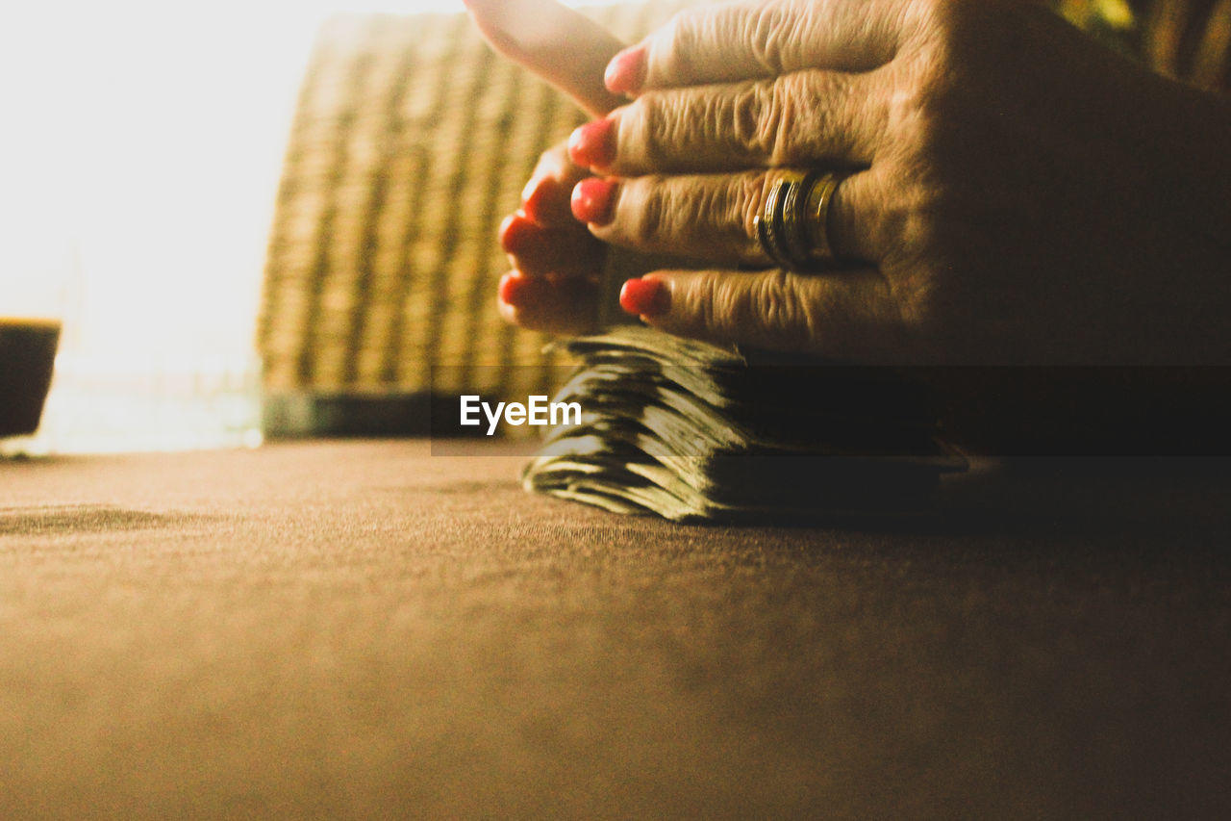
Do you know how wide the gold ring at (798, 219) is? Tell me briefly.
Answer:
That'd be about 2 centimeters.
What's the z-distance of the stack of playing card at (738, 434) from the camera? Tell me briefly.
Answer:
The stack of playing card at (738, 434) sits about 25 centimeters away.
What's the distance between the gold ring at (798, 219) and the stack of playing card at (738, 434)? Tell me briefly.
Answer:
About 4 centimeters, straight-line.
